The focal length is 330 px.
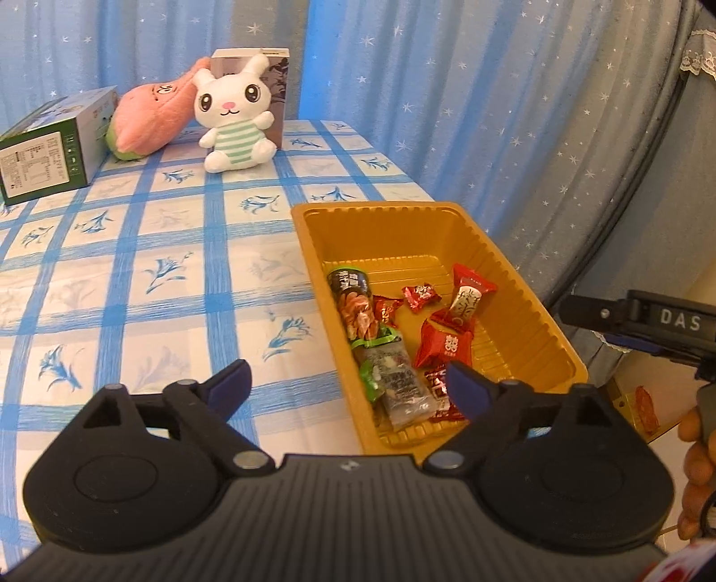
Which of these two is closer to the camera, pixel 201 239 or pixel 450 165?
pixel 201 239

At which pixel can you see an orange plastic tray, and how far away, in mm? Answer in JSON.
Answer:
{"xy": [389, 224], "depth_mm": 388}

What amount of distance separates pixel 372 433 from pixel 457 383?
0.301 ft

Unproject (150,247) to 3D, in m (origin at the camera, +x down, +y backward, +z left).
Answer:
(-0.044, -0.354, 0.241)

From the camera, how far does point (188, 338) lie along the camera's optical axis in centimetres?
28.5

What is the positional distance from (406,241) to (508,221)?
2.863ft

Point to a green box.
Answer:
(49, 148)

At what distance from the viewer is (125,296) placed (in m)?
0.30

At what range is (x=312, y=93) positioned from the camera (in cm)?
73.3

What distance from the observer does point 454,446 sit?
0.210 feet

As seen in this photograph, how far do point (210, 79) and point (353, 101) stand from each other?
41.2 cm

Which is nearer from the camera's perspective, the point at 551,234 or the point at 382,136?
the point at 382,136

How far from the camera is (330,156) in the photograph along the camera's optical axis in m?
0.59

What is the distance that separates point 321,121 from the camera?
75.3 cm

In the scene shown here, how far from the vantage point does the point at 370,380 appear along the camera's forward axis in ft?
0.78

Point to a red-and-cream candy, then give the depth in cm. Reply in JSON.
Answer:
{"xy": [468, 300], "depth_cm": 32.8}

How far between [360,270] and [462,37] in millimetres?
667

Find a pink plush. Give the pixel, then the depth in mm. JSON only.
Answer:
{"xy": [147, 116], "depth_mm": 444}

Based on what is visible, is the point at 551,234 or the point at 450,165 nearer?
the point at 450,165

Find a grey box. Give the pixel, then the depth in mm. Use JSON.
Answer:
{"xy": [273, 72], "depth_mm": 478}

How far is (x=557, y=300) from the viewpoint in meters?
1.24

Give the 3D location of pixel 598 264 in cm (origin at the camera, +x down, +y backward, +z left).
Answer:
(-6.9, -97.6, -91.5)

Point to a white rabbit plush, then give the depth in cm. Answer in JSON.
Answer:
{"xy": [235, 116], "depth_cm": 44.5}
